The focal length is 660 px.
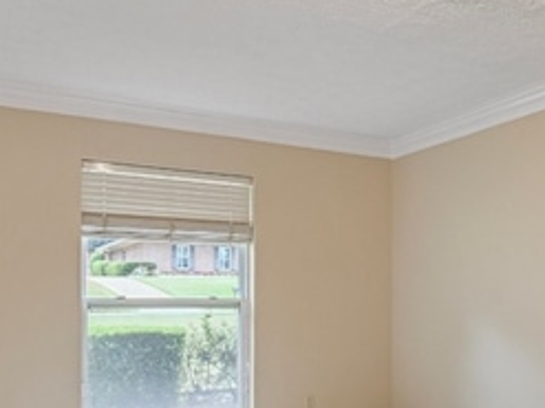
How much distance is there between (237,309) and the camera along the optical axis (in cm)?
465

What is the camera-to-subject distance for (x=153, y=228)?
4385 mm

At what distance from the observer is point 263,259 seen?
4689 millimetres

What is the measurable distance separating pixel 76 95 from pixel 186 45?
1.15 metres

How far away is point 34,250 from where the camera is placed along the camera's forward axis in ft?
13.3

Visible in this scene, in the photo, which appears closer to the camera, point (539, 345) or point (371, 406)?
point (539, 345)

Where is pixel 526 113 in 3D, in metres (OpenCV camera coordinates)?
(1.54, -0.53, 4.01)

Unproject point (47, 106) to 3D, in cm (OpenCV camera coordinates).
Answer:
(-133, -55, 418)

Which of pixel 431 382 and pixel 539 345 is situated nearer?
pixel 539 345

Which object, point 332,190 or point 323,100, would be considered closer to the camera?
point 323,100

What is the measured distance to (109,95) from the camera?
13.8 ft

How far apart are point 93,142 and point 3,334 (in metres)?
1.28

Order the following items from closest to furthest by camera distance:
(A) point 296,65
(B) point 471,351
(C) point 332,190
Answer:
(A) point 296,65, (B) point 471,351, (C) point 332,190

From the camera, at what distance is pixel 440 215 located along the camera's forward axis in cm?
465

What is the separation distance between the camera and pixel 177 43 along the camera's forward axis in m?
3.32

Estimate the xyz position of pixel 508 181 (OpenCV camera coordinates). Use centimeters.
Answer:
(148, -13, 408)

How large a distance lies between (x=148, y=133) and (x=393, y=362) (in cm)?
247

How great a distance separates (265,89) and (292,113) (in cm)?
54

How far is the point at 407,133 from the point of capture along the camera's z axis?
16.2 feet

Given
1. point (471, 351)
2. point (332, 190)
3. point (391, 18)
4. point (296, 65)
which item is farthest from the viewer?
point (332, 190)

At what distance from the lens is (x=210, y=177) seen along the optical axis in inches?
181

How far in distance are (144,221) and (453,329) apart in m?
2.20

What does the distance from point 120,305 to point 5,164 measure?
3.50 ft
